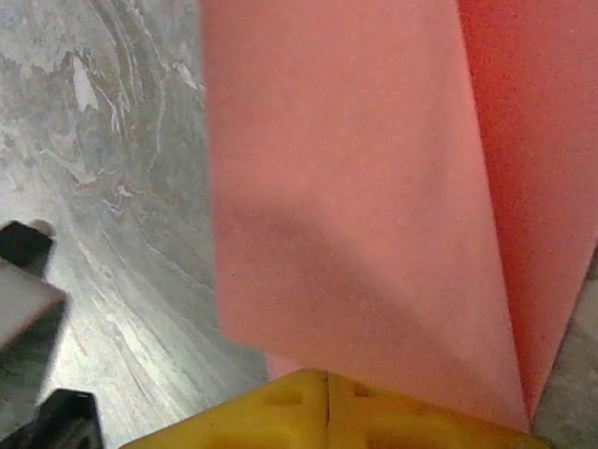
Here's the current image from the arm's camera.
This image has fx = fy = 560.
distance the surface at (302, 68) and the surface at (357, 307)
=> 3.3 cm
Is the gap between the camera and the surface at (347, 377) smaller than 20 cm?
=> yes
Find which of the surface at (76, 307) and the surface at (17, 241) lies farther from the camera.
=> the surface at (76, 307)
Is the surface at (112, 255) or the surface at (302, 68) the nearer one?
=> the surface at (302, 68)
What's the range from the camera to the surface at (476, 279)?
=> 6.4 cm
Length of the straight line joining the surface at (17, 241) and the surface at (347, 377)?
=> 5.9 cm
